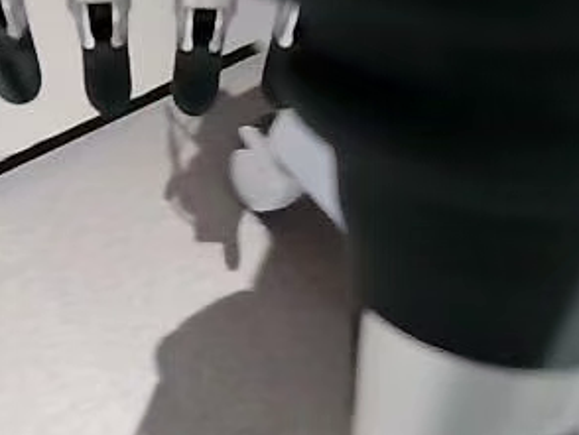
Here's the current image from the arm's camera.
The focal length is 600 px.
what depth is pixel [184, 357] at
A: 36.1 centimetres
B: 59.9 centimetres
Answer: B
what depth is pixel [260, 353] at
A: 63.3 centimetres
B: 31.2 centimetres
C: 128.3 centimetres
Answer: A
what depth is pixel [241, 376] at
A: 37.5 centimetres
B: 61.0 centimetres
C: 99.2 centimetres
Answer: B
